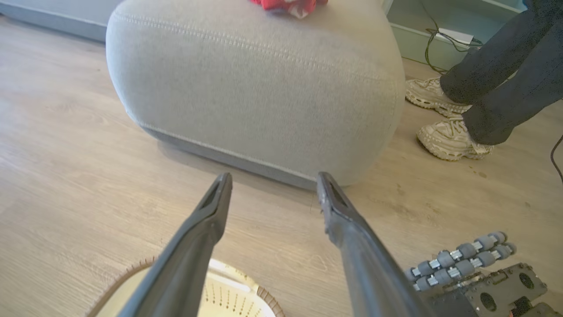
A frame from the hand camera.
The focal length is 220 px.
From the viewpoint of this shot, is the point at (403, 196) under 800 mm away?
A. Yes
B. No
A
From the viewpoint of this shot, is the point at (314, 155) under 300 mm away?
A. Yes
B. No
B
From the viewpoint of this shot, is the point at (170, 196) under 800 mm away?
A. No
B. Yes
B
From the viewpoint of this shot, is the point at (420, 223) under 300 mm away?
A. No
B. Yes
A
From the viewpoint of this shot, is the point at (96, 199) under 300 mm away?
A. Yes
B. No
B
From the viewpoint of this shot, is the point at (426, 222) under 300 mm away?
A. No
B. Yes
A
